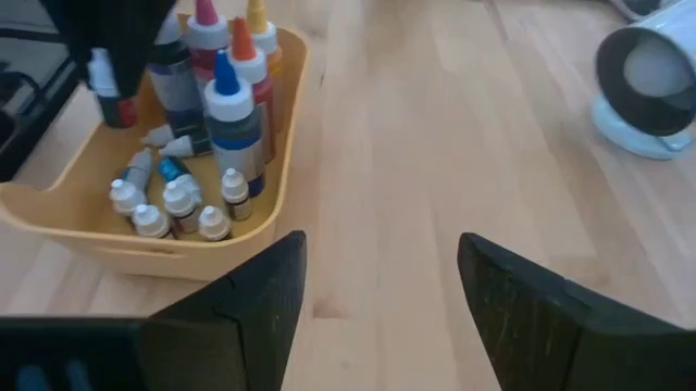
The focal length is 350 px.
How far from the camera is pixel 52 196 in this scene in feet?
0.659

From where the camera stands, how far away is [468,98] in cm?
39.0

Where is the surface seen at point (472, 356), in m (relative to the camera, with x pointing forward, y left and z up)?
(0.227, -0.079, -0.104)

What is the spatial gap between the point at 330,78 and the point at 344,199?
157mm

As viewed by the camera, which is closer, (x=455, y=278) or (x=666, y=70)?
(x=455, y=278)

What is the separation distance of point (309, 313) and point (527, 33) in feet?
1.613

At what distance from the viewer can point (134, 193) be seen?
0.221m

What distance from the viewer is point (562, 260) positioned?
282 millimetres

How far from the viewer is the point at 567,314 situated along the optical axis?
61 millimetres

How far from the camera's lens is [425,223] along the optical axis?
11.25 inches

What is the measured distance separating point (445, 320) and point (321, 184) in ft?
0.463

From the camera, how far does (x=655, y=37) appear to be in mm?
301

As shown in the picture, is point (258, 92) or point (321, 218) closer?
point (258, 92)

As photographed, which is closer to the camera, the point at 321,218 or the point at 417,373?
the point at 417,373

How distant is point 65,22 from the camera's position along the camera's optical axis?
185 mm

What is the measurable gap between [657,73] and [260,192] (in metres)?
0.367

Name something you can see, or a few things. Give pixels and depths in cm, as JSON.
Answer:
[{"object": "big white cylinder roll", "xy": [653, 75], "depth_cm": 32.0}, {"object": "yellow basket", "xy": [163, 244], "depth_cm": 16.5}]

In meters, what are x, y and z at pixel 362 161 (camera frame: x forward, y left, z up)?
(0.315, -0.012, 0.030)
